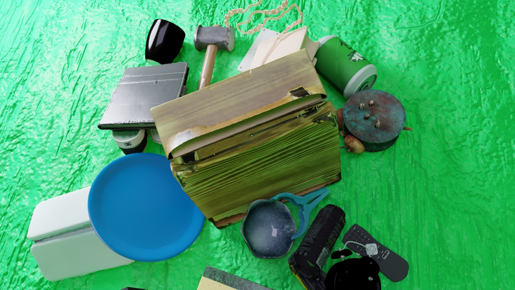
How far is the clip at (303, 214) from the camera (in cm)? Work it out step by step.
Edge pixels: (326, 188), (291, 239)
True size ≈ 11.5 cm
Size in pixels = √((326 − 291)² + (239 − 188)²) = 62 px
Focal length ≈ 370 px
Distance = focal length × true size ÷ size in pixels = 370 × 11.5 ÷ 62 = 68.6 cm
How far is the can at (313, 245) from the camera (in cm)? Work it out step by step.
Edge pixels: (337, 206), (294, 274)
True size ≈ 14.4 cm
Size in pixels = √((337 − 294)² + (274 − 206)²) = 80 px
Distance = focal length × true size ÷ size in pixels = 370 × 14.4 ÷ 80 = 66.6 cm
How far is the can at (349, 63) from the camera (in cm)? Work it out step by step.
Edge pixels: (319, 40), (371, 88)
True size ≈ 15.3 cm
Size in pixels = √((371 − 319)² + (88 − 40)²) = 71 px
Distance = focal length × true size ÷ size in pixels = 370 × 15.3 ÷ 71 = 79.7 cm
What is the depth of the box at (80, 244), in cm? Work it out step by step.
Edge pixels: (34, 208), (134, 261)
True size ≈ 22.5 cm
Size in pixels = √((134 − 34)² + (261 − 208)²) = 113 px
Distance = focal length × true size ÷ size in pixels = 370 × 22.5 ÷ 113 = 73.7 cm
